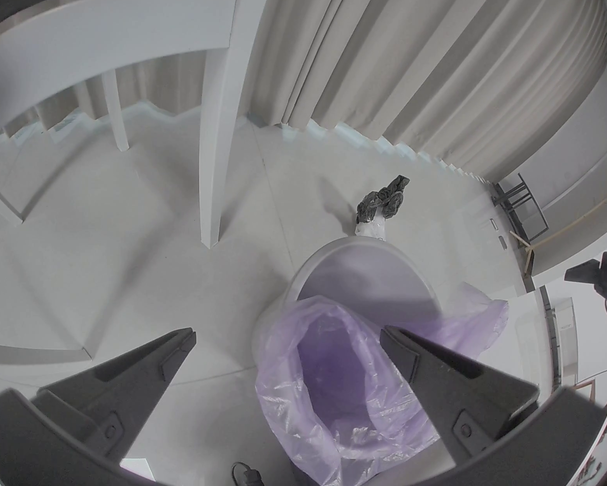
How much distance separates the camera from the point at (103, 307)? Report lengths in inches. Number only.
9.8
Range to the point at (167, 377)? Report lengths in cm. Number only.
6.4
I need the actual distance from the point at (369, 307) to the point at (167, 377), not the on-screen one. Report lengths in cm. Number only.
31.8
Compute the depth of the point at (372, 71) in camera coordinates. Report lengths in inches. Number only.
22.9
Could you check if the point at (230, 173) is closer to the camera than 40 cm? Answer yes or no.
No.
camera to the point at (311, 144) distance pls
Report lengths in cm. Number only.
68.5
